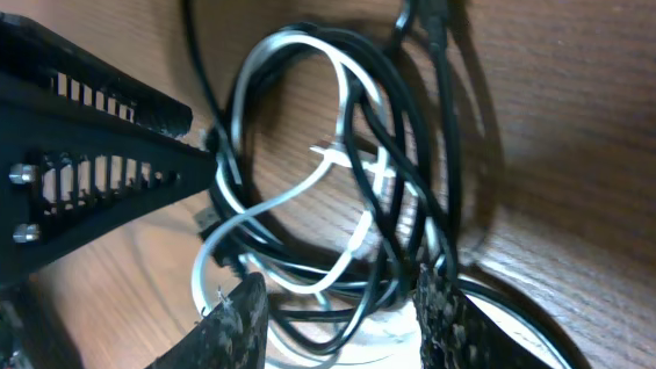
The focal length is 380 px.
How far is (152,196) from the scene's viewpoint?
14.0cm

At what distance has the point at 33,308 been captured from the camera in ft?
1.27

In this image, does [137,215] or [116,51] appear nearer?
[137,215]

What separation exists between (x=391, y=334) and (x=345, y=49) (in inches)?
4.30

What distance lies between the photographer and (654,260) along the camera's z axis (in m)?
0.10

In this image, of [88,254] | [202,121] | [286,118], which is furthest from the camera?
[88,254]

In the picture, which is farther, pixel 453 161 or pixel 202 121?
pixel 202 121

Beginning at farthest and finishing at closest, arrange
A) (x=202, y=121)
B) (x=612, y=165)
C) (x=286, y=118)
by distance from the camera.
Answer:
1. (x=202, y=121)
2. (x=286, y=118)
3. (x=612, y=165)

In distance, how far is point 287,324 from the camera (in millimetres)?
174

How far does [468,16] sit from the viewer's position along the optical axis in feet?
0.39

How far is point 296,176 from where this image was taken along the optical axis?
6.64 inches

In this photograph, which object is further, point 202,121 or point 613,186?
point 202,121

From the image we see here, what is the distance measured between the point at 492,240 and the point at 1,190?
0.472 feet

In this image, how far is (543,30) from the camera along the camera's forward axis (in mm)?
107

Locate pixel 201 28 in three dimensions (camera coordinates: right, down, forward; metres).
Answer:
(-0.069, -0.085, 0.203)

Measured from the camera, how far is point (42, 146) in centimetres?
10.4

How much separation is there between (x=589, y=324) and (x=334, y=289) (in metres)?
0.09

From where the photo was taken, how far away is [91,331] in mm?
320

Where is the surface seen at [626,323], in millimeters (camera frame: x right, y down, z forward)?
(81, 37, 101)

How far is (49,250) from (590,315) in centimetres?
16.6

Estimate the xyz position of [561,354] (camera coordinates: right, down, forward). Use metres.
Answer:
(0.069, 0.050, 0.111)

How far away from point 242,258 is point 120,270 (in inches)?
5.85

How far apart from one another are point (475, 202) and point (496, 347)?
2.67 inches
